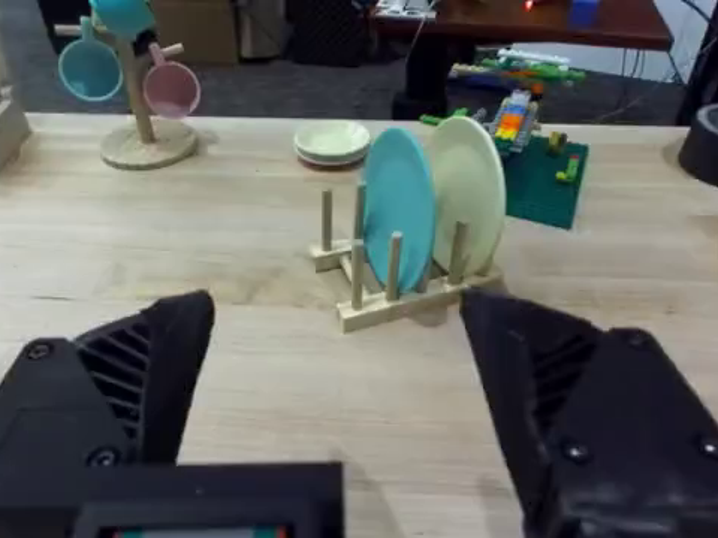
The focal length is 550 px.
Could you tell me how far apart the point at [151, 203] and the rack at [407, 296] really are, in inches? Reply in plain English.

About 10.4 inches apart.

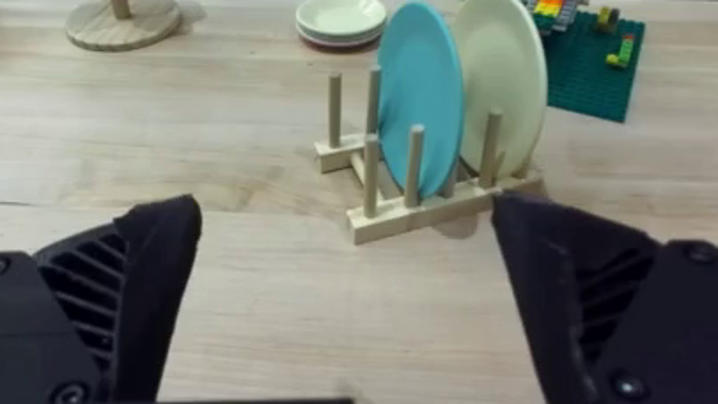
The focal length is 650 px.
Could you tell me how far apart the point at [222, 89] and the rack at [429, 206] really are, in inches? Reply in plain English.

About 8.2 inches apart.

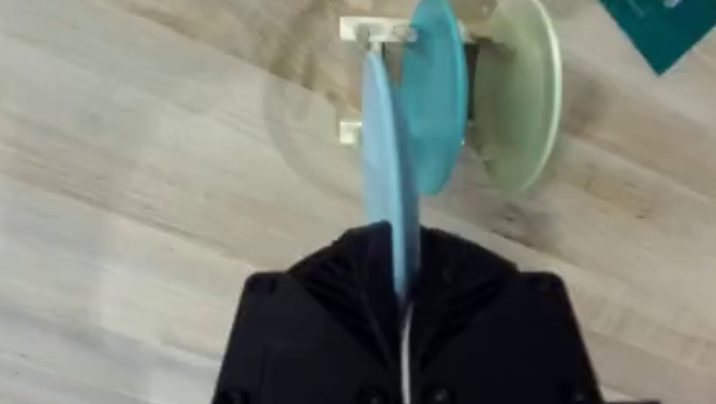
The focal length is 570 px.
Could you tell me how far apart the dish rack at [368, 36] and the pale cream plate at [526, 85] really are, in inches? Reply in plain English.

About 4.3 inches apart.

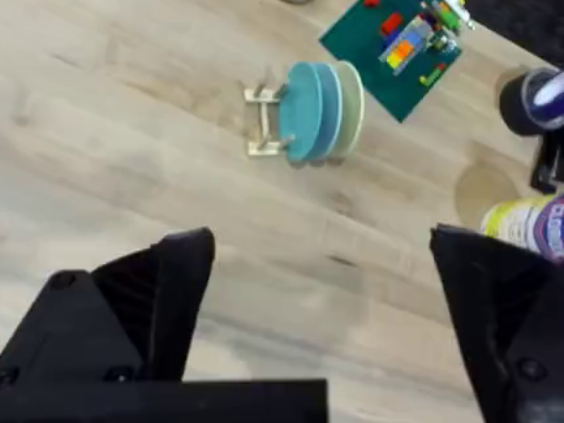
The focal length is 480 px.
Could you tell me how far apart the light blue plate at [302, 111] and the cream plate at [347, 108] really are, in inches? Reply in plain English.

About 2.0 inches apart.

